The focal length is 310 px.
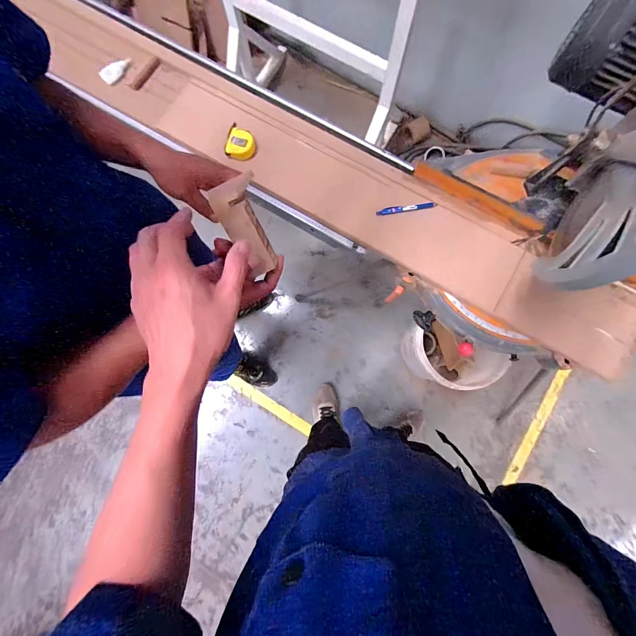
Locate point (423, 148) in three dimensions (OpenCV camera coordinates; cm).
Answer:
(51.5, -82.8, 149.8)

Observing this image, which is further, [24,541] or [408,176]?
[24,541]

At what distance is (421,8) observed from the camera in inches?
50.85

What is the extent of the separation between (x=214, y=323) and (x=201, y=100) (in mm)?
864

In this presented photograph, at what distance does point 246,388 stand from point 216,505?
19.27 inches

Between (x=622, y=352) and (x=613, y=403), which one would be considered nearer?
(x=622, y=352)

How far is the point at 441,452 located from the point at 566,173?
105.8cm

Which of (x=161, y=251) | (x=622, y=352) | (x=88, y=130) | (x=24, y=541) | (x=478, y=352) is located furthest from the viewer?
(x=24, y=541)

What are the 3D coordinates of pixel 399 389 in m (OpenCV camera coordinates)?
(0.365, 0.319, 1.375)

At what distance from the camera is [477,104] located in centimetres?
140.0

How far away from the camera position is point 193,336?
0.260 metres

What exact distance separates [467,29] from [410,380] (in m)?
1.482

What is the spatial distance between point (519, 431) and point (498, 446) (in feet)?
0.370

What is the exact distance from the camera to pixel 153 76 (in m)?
0.809

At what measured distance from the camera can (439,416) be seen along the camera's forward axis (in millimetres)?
1302

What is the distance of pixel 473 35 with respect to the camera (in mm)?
1264

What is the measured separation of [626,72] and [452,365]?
833mm

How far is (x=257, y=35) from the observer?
1523mm

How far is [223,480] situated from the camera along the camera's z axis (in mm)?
1299

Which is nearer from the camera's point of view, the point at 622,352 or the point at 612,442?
the point at 622,352

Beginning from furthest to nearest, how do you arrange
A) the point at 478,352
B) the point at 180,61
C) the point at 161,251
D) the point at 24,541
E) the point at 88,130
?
the point at 24,541 > the point at 478,352 > the point at 180,61 > the point at 88,130 > the point at 161,251

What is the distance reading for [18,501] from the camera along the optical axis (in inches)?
50.57

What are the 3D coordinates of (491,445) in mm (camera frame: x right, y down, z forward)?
(729, 534, 1286)
